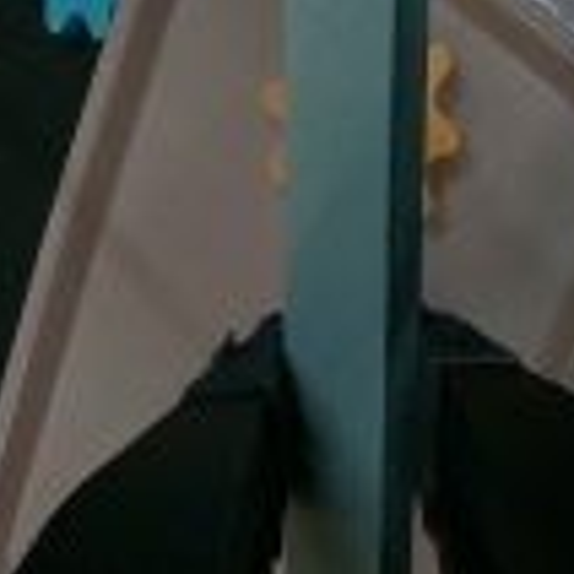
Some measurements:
Tell me the distance from the viewpoint to the spot at pixel [154, 289]. No need to be exact.
=> Around 244 millimeters.
Let me check the distance from the salmon-red plate at [175, 289] to the spot at pixel [197, 257]. No need to be exact.
=> Around 10 millimeters.
how far away is the salmon-red plate at [175, 289] from the camera in this shot
No need to be exact.
=> Around 242 millimeters.
In terms of distance from the camera, by what margin does the spot at pixel [8, 473] exceed the spot at pixel [490, 268]? No need to be exact.
=> Around 44 millimeters.
Which is the far one, the spot at pixel [181, 527] or the spot at pixel [197, 257]?
=> The spot at pixel [197, 257].
